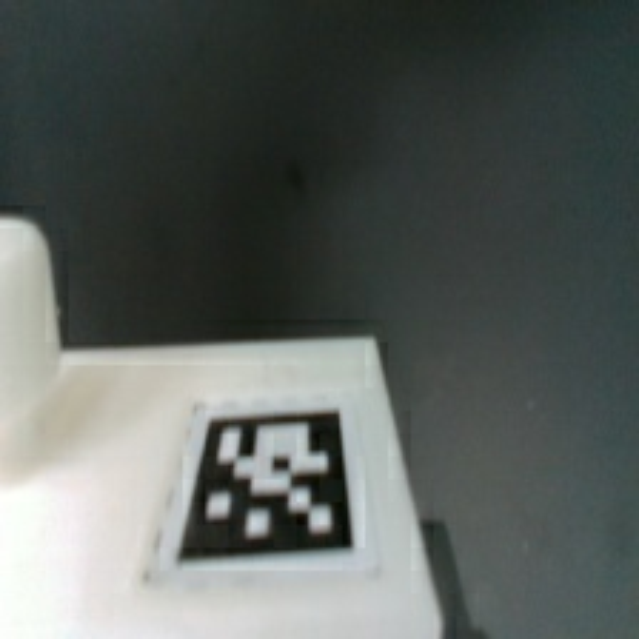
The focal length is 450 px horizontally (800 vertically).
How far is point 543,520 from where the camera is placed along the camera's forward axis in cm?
14.7

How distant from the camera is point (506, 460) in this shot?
0.143m

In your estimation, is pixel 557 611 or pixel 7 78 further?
pixel 557 611

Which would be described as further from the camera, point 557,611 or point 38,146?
point 557,611

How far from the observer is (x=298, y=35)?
122 millimetres

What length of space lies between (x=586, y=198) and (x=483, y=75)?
0.036 meters

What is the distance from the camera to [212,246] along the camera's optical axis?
13.2cm

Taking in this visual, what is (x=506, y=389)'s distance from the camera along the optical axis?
0.456ft

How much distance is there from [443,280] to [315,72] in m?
0.050

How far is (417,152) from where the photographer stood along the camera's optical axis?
127mm

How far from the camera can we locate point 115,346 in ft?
0.451

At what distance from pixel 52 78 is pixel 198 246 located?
0.151ft

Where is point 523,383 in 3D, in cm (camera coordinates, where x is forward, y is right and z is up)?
(13.8, 6.1, -1.2)

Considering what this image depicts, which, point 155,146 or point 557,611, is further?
point 557,611

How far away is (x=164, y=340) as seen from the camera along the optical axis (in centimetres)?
13.7

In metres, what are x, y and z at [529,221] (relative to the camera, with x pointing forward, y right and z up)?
(0.130, 0.059, 0.015)

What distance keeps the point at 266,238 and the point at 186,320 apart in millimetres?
28

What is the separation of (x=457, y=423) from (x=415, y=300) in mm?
27

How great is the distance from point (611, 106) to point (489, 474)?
0.069m

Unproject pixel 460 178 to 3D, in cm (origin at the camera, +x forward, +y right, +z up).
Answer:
(12.8, 3.9, 2.2)

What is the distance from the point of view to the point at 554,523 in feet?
0.481
